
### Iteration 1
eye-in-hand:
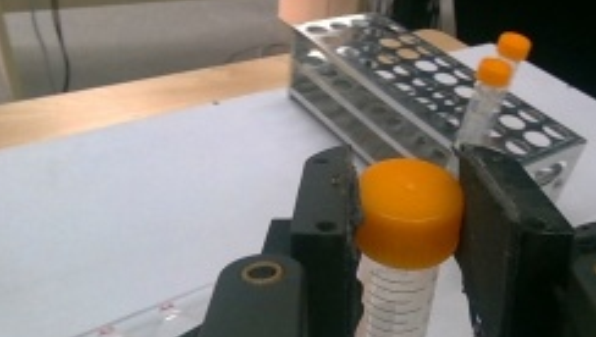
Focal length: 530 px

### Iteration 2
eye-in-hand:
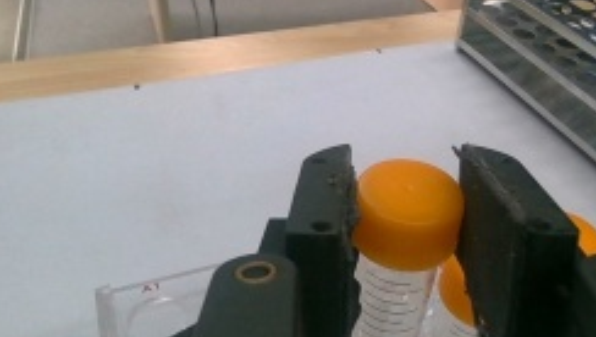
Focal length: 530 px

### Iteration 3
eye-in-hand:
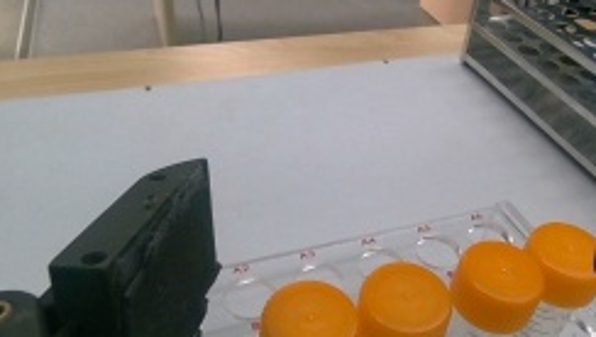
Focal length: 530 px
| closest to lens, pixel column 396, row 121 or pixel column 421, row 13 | Pixel column 396, row 121. |
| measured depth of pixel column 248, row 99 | 0.405 metres. |
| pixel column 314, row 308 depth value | 0.111 metres. |
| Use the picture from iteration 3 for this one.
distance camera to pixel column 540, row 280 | 0.121 metres. |
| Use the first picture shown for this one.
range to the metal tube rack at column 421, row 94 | 0.396 metres. |
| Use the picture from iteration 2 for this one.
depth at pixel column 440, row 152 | 0.348 metres. |
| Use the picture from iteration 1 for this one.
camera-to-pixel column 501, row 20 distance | 1.406 metres. |
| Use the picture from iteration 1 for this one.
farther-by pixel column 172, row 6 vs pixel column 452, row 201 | 2.369 metres. |
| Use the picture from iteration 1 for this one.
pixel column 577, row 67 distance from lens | 1.204 metres. |
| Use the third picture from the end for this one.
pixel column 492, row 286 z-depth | 0.082 metres. |
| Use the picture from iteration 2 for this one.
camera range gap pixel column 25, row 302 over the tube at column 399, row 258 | 0.158 metres. |
